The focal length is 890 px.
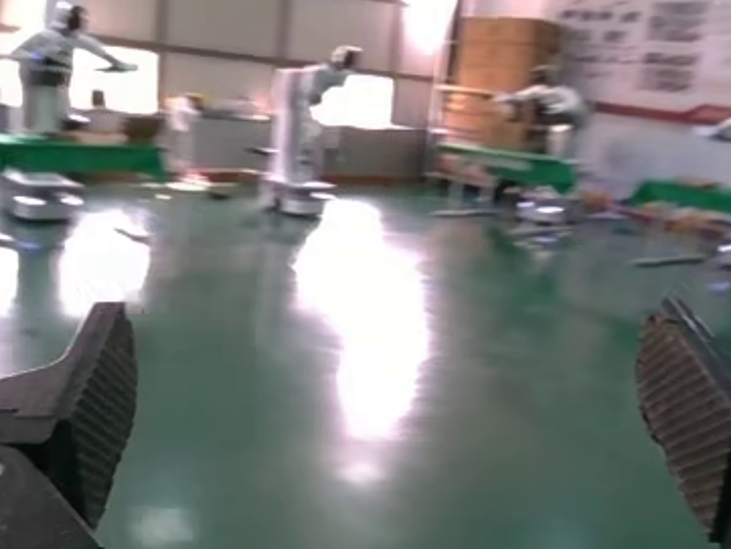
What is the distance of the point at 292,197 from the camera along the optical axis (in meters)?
8.062

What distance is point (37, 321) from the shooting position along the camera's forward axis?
161.32 inches

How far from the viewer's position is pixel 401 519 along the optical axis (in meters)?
2.755

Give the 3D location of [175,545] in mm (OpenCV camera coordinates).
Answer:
(-536, 761, 2440)

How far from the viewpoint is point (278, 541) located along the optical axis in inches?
99.64

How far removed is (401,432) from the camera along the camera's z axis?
3.420 meters

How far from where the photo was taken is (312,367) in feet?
13.167

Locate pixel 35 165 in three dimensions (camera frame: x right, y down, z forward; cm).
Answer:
(-225.1, -74.4, 591.9)

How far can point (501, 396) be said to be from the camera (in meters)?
3.979

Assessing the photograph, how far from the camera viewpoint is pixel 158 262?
5549mm

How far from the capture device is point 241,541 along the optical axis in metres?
2.503
